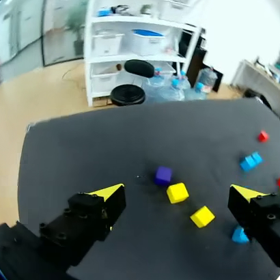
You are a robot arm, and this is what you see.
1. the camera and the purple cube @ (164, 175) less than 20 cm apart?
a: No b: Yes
a
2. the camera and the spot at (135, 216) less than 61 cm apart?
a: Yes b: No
a
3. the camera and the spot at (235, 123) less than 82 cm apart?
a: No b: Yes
b
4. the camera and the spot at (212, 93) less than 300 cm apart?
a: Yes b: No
a
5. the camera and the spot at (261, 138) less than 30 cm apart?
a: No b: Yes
a
